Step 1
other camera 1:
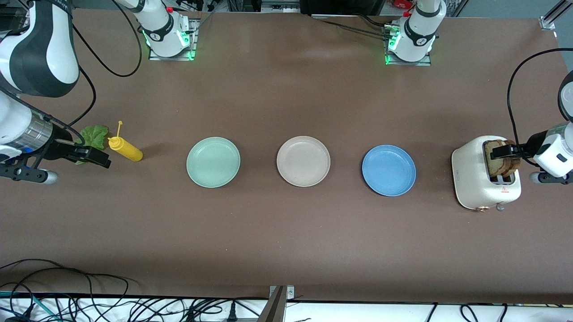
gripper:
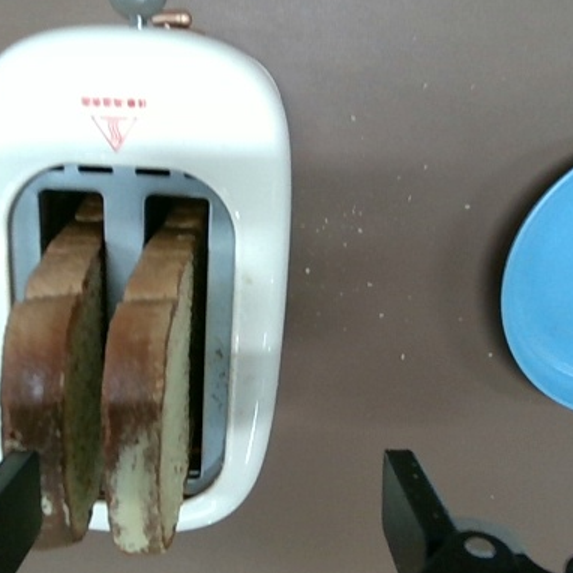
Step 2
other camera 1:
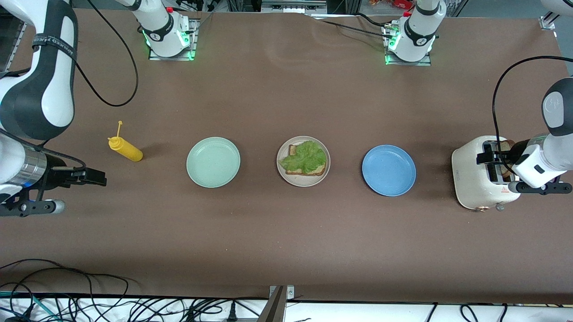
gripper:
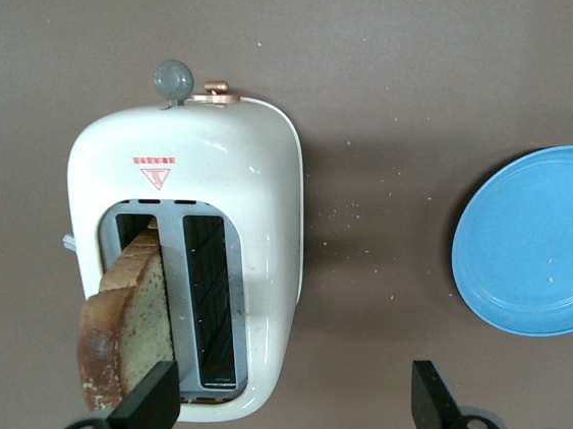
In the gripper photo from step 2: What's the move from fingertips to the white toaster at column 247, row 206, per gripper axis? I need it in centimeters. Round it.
left by 3, then up by 6, then forward by 7
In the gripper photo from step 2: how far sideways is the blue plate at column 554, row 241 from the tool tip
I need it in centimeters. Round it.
right by 25
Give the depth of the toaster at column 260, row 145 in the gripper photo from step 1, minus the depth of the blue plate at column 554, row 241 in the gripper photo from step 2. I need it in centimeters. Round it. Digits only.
-18
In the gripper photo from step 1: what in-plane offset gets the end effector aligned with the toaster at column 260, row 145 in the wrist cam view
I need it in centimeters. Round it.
right by 1, then up by 9
